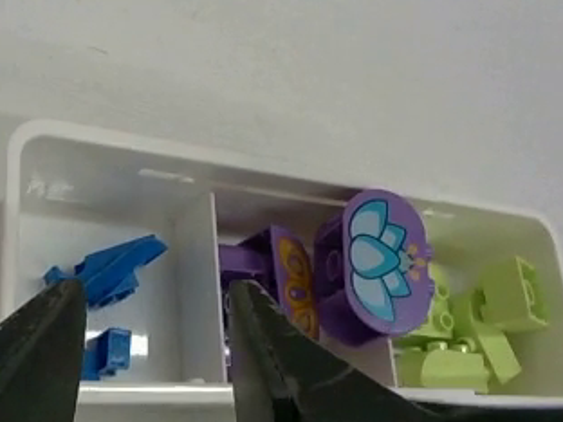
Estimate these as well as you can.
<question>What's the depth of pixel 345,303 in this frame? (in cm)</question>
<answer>29.5</answer>
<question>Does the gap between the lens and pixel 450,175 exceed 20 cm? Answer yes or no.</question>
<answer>yes</answer>
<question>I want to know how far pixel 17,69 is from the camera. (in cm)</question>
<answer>31.4</answer>
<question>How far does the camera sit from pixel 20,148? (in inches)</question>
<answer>9.3</answer>
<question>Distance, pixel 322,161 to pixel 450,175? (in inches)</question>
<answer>3.9</answer>
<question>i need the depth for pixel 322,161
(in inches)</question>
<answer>15.7</answer>
